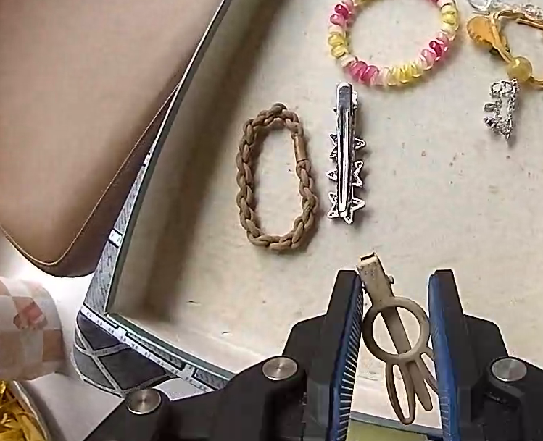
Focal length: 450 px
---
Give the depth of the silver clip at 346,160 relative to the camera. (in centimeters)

20.0

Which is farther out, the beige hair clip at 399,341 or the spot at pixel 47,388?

spot at pixel 47,388

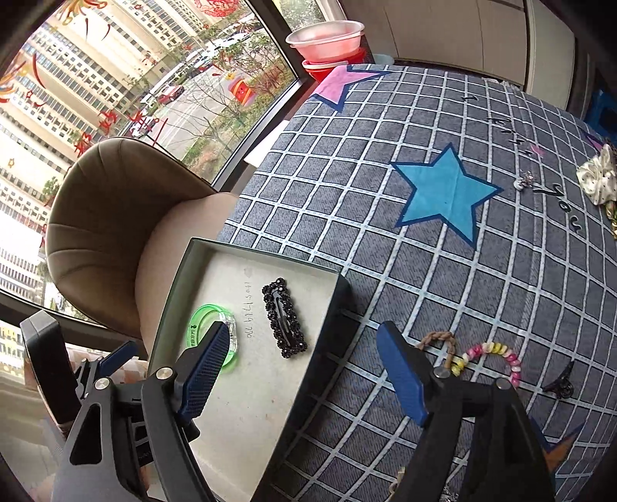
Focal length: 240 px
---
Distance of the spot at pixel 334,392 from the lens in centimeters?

19.5

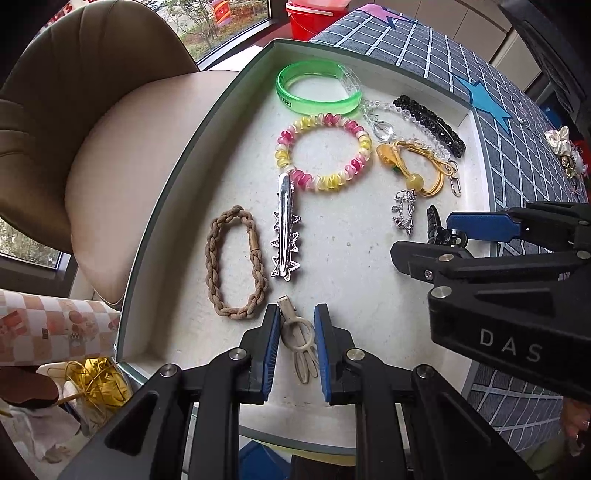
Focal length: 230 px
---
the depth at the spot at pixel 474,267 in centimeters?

6.3

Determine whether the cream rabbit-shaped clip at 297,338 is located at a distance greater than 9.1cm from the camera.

yes

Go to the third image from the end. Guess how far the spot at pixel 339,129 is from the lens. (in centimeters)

20.3

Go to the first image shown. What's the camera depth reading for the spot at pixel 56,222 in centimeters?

37.0

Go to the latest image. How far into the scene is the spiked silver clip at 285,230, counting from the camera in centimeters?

13.5

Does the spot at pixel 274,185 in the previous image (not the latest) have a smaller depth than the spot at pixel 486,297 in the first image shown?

no

